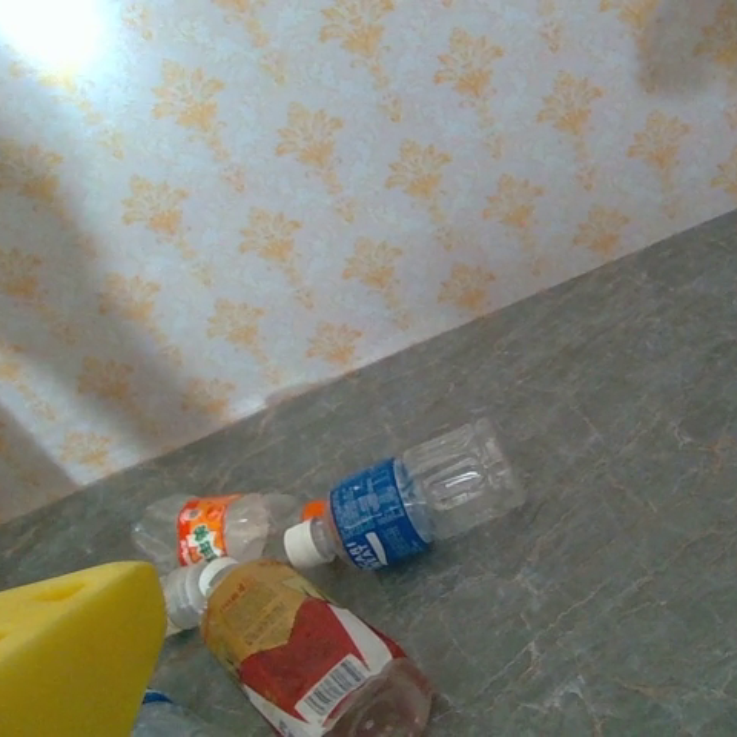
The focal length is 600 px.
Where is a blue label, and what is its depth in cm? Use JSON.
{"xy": [380, 536], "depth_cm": 37.5}
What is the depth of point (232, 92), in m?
0.465
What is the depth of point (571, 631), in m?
0.332
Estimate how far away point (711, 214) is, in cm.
59.3
